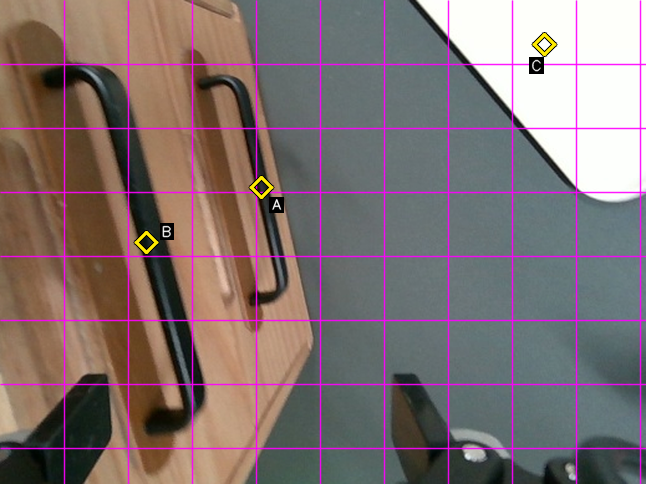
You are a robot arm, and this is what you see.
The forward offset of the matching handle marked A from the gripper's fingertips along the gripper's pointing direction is 19.3 centimeters.
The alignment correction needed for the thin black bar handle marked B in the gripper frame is 4.5 centimeters to the left and 3.6 centimeters up.
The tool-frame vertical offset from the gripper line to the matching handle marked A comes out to 5.1 centimeters up.
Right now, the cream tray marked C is 36.4 centimeters from the gripper tips.
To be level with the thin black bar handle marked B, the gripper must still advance 5.3 centimeters.
